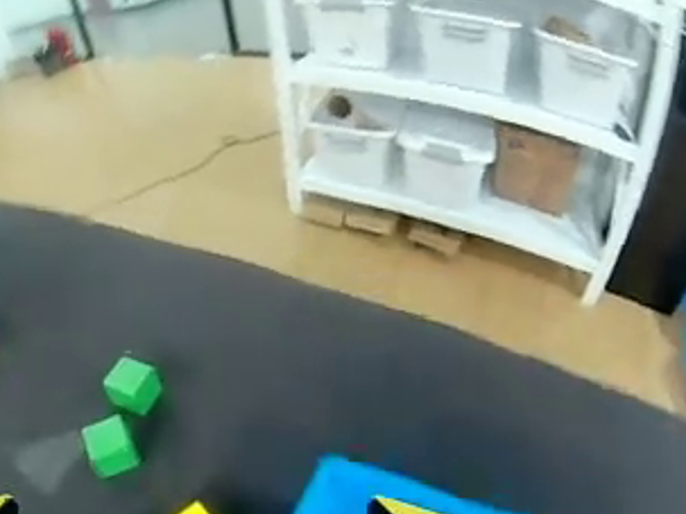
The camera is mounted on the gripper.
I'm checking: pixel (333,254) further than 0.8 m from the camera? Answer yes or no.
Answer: yes
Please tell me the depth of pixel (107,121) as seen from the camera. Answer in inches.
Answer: The camera is 99.3 in from pixel (107,121).
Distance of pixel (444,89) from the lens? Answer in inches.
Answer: Its depth is about 50.7 in.
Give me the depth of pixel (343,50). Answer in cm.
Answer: I'd say 137.5 cm.
